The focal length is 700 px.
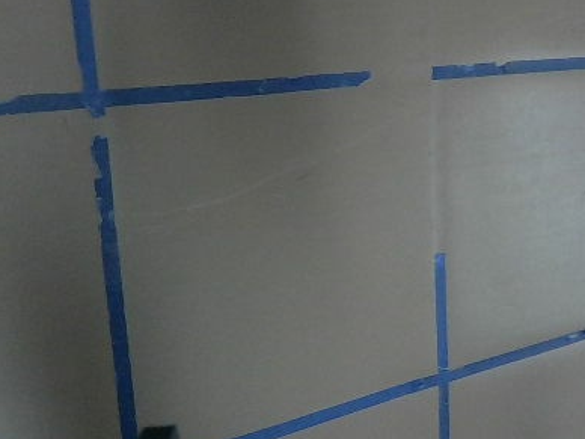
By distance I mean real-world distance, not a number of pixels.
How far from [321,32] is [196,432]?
10.95 inches

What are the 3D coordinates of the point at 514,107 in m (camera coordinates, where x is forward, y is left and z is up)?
(0.537, -0.175, 0.088)

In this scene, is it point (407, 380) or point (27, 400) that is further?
point (407, 380)

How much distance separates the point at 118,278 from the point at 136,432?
102mm

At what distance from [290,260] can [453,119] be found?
0.163 metres

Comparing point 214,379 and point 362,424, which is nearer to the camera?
point 214,379

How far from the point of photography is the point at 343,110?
0.477m

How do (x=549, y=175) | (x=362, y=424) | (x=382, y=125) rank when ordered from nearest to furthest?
(x=382, y=125)
(x=362, y=424)
(x=549, y=175)

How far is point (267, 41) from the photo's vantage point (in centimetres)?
44.6

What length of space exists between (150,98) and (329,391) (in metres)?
0.244

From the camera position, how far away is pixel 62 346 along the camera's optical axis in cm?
43.0

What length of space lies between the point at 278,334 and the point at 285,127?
0.466 ft

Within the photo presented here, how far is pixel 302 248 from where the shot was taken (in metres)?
0.483

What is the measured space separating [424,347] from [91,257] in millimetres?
261

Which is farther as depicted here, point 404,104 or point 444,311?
point 444,311

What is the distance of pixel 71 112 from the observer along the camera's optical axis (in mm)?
407

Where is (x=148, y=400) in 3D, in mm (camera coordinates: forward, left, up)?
(457, 91, -115)

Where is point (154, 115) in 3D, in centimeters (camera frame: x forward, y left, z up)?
(42.6, 8.3, 6.3)

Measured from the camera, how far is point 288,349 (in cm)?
49.2

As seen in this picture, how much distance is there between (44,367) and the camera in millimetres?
427

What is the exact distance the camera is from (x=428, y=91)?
1.648 ft

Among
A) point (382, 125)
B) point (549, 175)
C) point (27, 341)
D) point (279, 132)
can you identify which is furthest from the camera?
point (549, 175)

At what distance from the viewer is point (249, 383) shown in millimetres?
485
